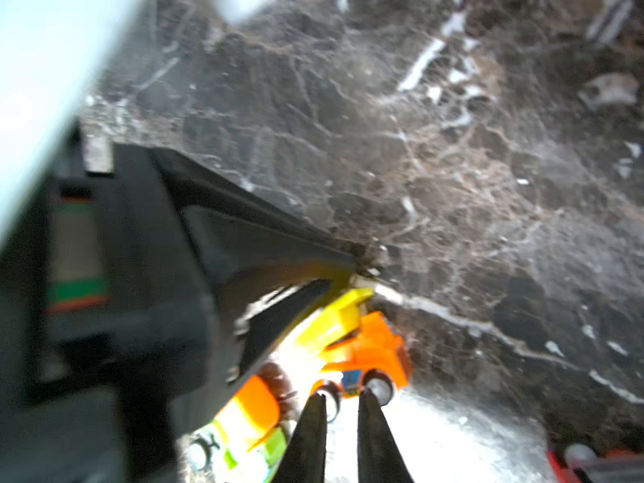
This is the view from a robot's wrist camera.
i need the depth for the surface at (259, 442)
5.2 inches
need distance the surface at (477, 274) to the surface at (558, 407)
2.2 inches
Of the two, the surface at (322, 112) and the surface at (477, 274), which one is farther back?
the surface at (322, 112)
Depth estimate for the surface at (558, 407), please.
3.9 inches
Give the depth of the surface at (377, 292) relative to the camera.
5.1 inches
Distance from the surface at (377, 292) to the surface at (322, 112)?
3.7 inches
Distance between the surface at (259, 442) and the surface at (432, 268) please
4.5 inches
